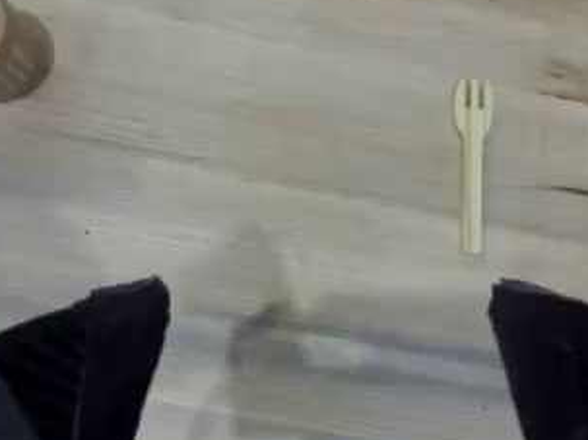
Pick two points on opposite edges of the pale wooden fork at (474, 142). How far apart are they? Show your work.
Physical size ≈ 11.1 cm
Edges: (474, 80), (474, 252)
Size in the image = 252 - 80 = 172 px
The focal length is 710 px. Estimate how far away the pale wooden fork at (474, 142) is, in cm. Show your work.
Distance = focal length × physical size / size in the image = 710 × 11.1 / 172 = 45.8 cm
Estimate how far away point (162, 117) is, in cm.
44.1
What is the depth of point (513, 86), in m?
0.46
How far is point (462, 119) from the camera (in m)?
0.45
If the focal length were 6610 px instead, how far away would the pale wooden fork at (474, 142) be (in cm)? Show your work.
Distance = focal length × physical size / size in the image = 6610 × 11.1 / 172 = 426.6 cm
